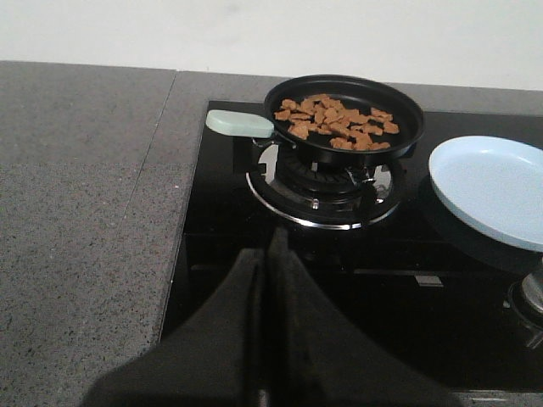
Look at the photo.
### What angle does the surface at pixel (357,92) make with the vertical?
38 degrees

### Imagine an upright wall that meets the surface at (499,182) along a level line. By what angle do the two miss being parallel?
87 degrees

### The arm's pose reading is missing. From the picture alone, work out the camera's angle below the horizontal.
42 degrees

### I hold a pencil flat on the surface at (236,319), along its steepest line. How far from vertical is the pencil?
55 degrees

